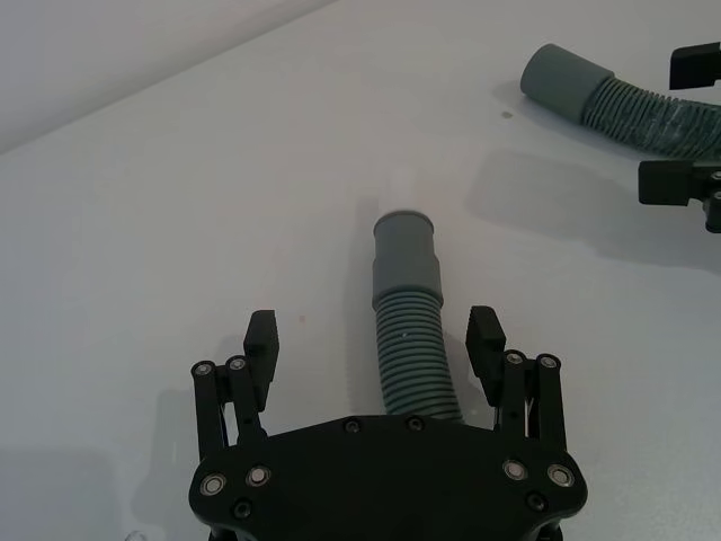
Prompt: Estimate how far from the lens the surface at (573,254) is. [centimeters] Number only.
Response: 20.0

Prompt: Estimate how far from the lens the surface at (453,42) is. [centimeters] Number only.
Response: 30.4

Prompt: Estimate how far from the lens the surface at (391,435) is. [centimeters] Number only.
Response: 10.8

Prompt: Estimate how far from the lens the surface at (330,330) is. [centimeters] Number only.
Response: 18.7

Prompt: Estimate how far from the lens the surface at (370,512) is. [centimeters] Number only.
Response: 9.2

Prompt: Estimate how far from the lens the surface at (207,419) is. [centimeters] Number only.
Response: 12.9

